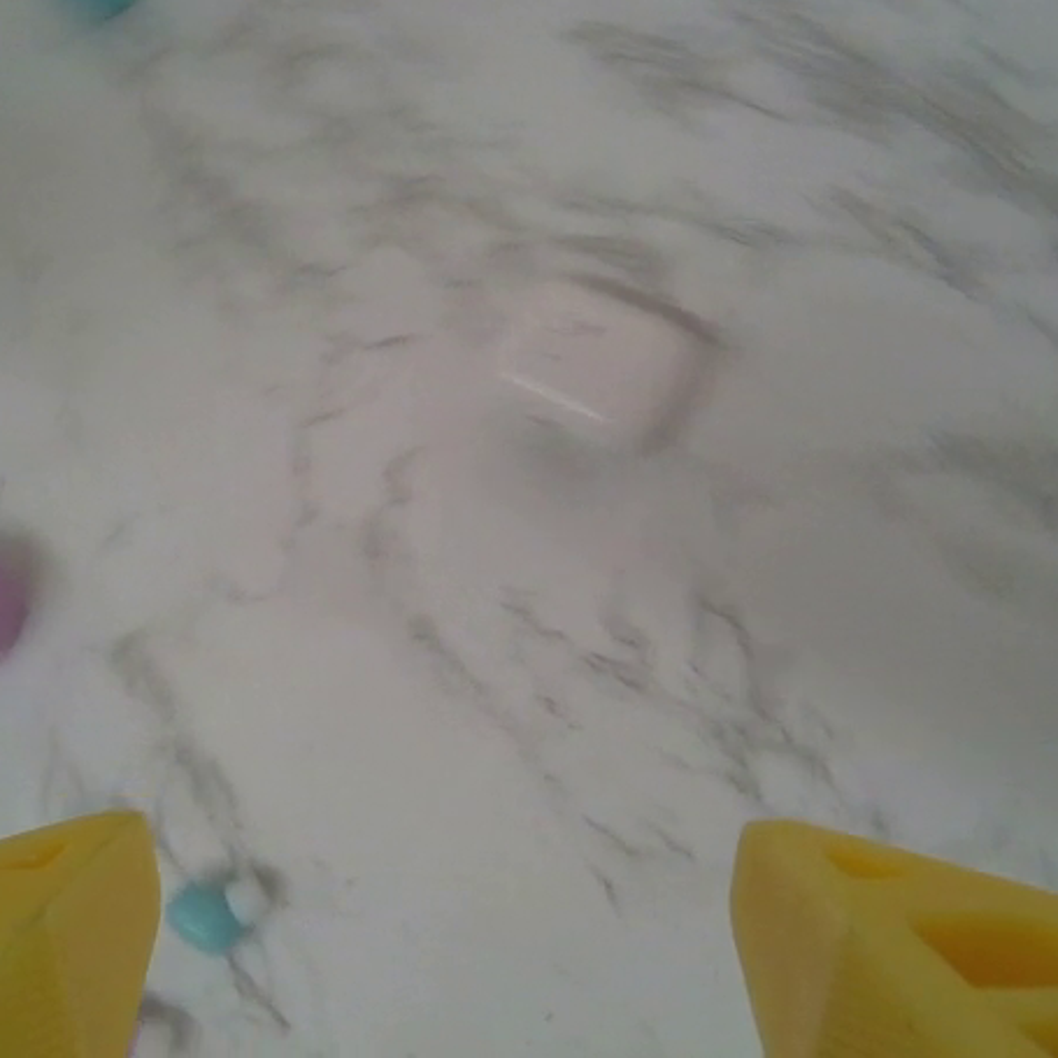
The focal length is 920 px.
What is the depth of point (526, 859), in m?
0.247
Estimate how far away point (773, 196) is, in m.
0.298
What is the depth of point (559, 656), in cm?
26.3
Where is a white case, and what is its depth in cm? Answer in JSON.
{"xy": [601, 366], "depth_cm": 26.8}
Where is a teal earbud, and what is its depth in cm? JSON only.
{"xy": [210, 914], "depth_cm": 24.8}
